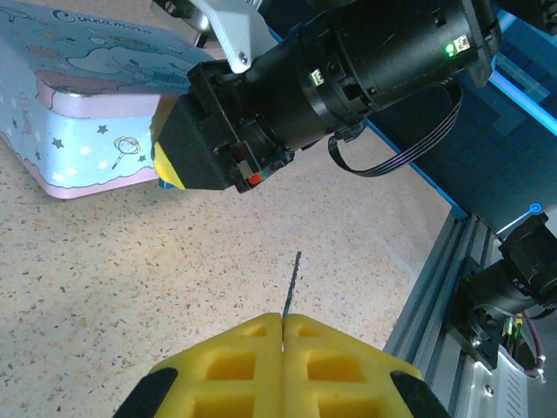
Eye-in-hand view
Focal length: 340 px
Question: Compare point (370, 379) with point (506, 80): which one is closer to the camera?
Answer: point (370, 379)

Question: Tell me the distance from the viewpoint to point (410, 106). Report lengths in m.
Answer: roughly 0.73 meters

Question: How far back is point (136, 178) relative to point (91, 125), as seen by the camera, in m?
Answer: roughly 0.05 meters

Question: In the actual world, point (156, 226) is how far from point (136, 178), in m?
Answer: roughly 0.05 meters

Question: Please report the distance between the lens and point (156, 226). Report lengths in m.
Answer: roughly 0.27 meters

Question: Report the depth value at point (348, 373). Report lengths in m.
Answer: roughly 0.07 meters

